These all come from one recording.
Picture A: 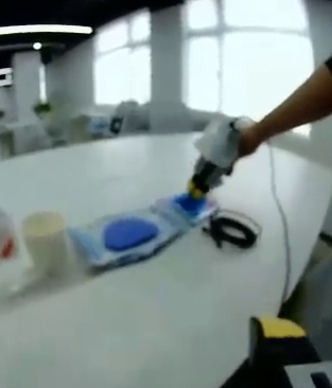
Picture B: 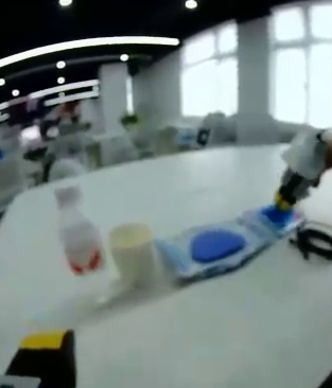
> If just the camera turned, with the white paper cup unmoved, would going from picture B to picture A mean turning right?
yes
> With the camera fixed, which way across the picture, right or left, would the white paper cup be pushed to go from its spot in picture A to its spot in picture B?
right
